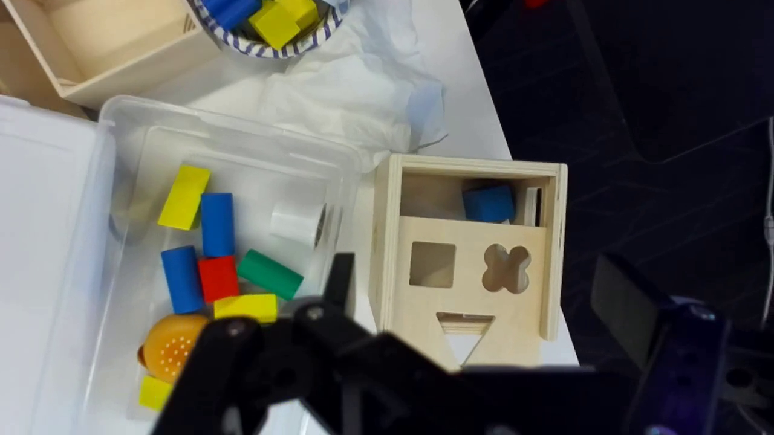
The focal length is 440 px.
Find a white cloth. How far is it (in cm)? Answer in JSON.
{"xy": [355, 95], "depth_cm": 41.8}
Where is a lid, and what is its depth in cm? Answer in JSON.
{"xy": [55, 206], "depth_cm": 36.1}
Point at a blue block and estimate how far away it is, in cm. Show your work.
Pixel: (178, 258)
Opposite edges: (177, 247), (190, 311)
Size in pixels = √((190 − 177)² + (311 − 247)²) = 65 px
Actual size ≈ 6.1 cm
Distance = focal length × actual size / size in pixels = 440 × 6.1 / 65 = 41.3 cm
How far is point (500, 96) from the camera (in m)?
1.237
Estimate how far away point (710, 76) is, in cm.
34.9
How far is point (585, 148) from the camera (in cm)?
127.1
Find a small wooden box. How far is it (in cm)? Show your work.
Pixel: (442, 266)
Opposite edges: (463, 333), (472, 160)
Size in pixels = √((472 − 463)² + (333 − 160)²) = 173 px
Actual size ≈ 13.6 cm
Distance = focal length × actual size / size in pixels = 440 × 13.6 / 173 = 34.6 cm
